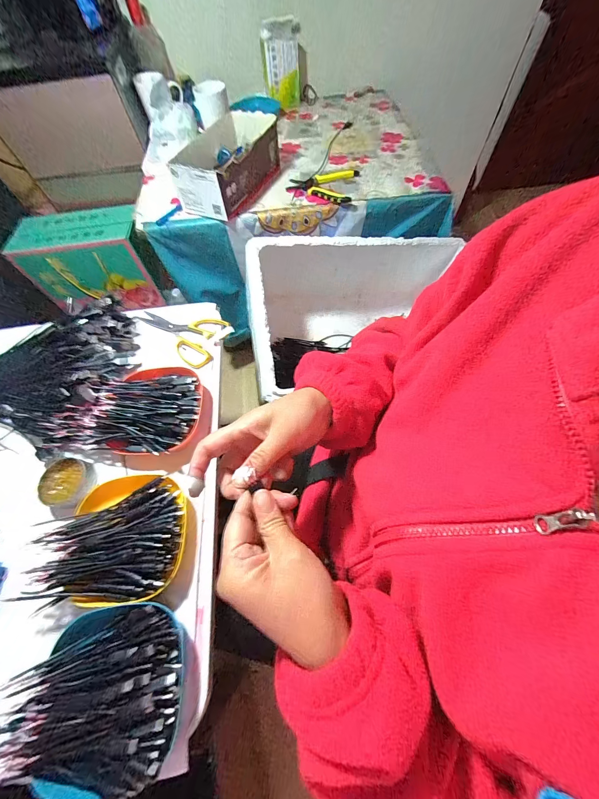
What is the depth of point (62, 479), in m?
0.381
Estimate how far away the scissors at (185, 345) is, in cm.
51.3
